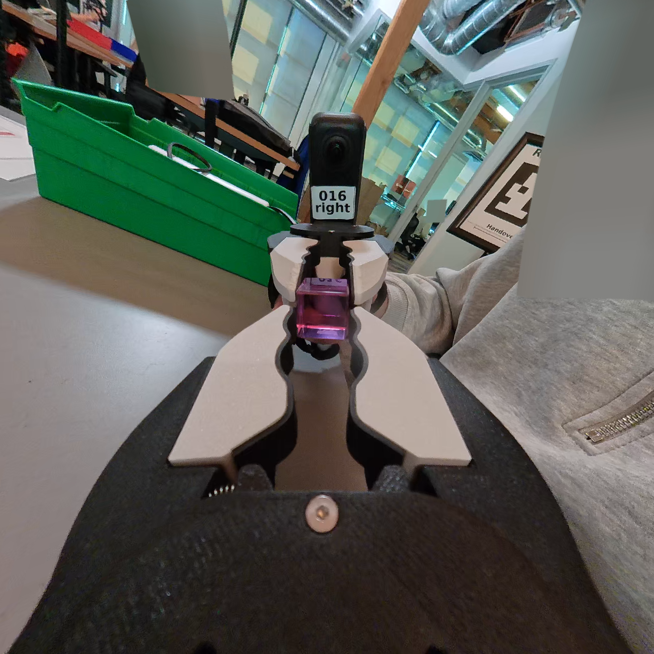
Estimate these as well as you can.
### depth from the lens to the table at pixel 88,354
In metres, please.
From the lens, the table at pixel 88,354 is about 0.188 m away.

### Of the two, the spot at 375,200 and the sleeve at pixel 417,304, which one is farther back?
In this photo, of the spot at 375,200 and the sleeve at pixel 417,304, the more distant one is the spot at 375,200.

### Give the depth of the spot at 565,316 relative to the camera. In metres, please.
The spot at 565,316 sits 0.210 m from the camera.

